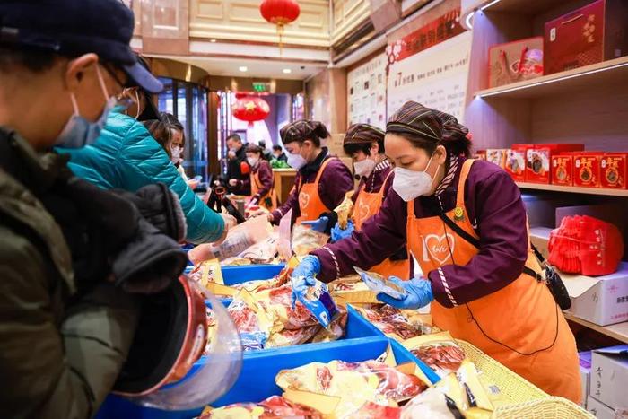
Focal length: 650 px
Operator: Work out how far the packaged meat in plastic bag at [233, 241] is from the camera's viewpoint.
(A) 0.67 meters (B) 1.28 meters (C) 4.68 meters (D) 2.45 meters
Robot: (D) 2.45 meters
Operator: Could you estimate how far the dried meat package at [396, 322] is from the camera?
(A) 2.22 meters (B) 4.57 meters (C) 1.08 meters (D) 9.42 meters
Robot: (A) 2.22 meters
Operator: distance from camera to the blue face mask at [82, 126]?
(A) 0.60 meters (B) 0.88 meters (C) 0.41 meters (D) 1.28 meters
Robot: (D) 1.28 meters
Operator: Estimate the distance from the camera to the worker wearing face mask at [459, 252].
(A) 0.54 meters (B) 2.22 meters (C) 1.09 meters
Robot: (B) 2.22 meters
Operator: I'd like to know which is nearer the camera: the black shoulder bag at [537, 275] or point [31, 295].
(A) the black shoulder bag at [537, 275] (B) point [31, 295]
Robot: (B) point [31, 295]
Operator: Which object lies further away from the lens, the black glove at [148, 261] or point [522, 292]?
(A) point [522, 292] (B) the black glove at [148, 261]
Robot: (A) point [522, 292]
